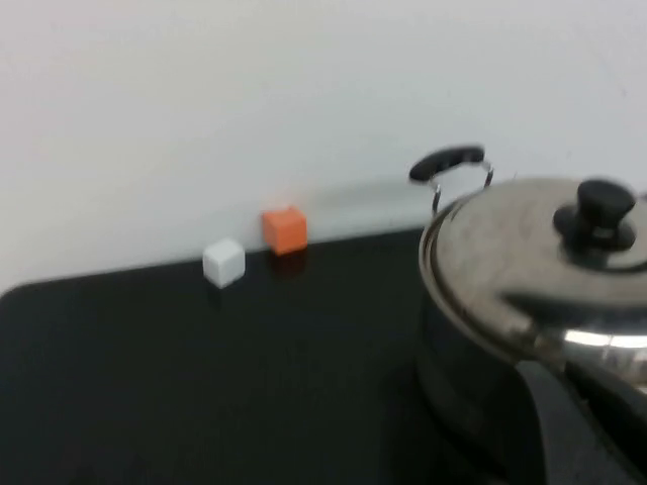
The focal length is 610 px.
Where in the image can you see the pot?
(470, 375)

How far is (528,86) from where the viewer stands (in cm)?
67.8

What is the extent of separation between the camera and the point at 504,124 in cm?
70.2

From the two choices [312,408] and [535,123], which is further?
[535,123]

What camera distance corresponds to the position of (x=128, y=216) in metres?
0.598

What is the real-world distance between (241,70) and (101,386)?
29.6 cm

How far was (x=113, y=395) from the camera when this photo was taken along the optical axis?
48.0cm

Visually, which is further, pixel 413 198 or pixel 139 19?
pixel 413 198

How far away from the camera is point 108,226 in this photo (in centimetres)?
59.7

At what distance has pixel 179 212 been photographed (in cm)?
61.5

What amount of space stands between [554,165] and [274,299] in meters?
0.420

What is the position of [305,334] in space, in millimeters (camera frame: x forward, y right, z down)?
(536, -12, 74)

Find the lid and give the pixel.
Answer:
(526, 254)

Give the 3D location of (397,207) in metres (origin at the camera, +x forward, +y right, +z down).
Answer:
(0.717, 0.092, -0.051)

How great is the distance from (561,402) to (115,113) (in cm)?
51.2

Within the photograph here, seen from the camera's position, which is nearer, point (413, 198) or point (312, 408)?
point (312, 408)

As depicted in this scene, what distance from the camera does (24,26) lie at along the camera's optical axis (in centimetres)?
47.2

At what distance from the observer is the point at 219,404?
0.473m

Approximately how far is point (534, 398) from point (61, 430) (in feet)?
1.424
